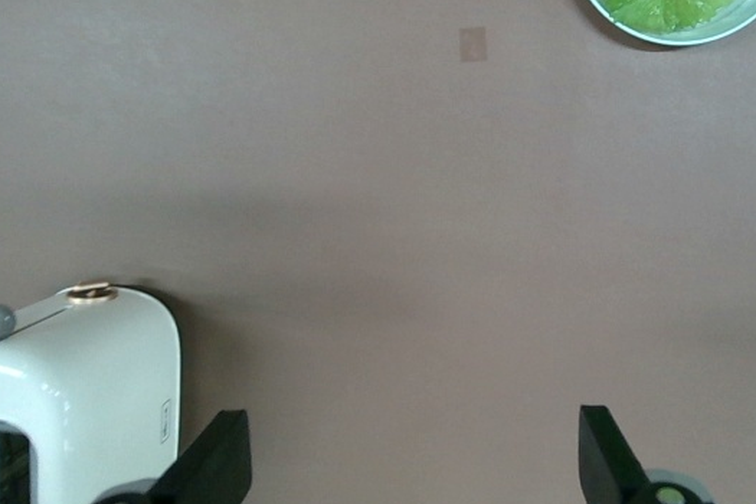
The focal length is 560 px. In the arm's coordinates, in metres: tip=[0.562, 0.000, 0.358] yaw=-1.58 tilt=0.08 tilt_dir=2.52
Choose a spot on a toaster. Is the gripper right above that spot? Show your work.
Toaster: at (90, 390)
Going straight down, the gripper lands at: (459, 214)
Error right in the picture: about -0.276 m
Error up in the picture: about -0.108 m
Picture right, in the arm's axes = (cos(yaw), sin(yaw)) = (cos(-1.58), sin(-1.58)) = (-0.009, -1.000)
Picture up, in the arm's axes = (-sin(yaw), cos(yaw)) = (1.000, -0.009)
Move = error right * picture right + error up * picture up = -0.276 * (-0.009, -1.000) + (-0.108) * (1.000, -0.009) = (-0.106, 0.277) m
Target = tip + move = (0.562, 0.000) + (-0.106, 0.277) = (0.456, 0.277) m
Distance to move = sqrt((-0.106)^2 + 0.277^2) = 0.297 m
Lined up (within 0.02 m)? 0.297 >= 0.02, so no
